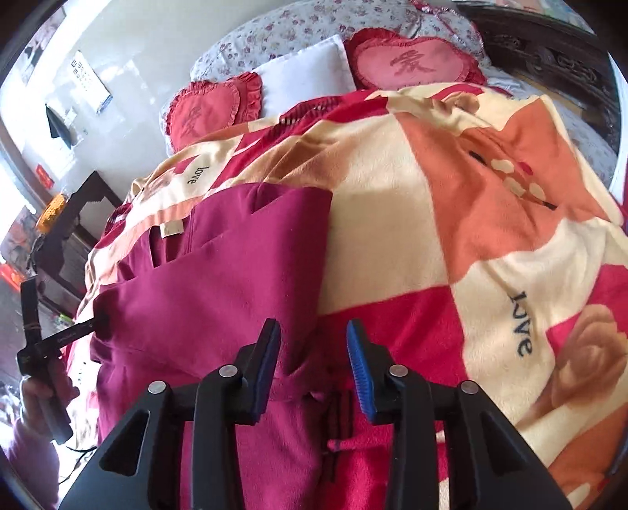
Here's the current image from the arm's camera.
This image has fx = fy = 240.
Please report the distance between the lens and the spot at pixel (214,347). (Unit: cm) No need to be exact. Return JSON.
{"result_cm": 18}
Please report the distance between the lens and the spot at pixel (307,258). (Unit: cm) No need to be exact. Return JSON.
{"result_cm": 16}
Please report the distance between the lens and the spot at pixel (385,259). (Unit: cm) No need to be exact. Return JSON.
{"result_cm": 17}
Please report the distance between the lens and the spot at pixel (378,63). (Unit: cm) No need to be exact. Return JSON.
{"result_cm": 51}
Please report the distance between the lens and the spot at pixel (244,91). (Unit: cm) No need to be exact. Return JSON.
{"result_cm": 56}
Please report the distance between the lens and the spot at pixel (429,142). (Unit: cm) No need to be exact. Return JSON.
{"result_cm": 20}
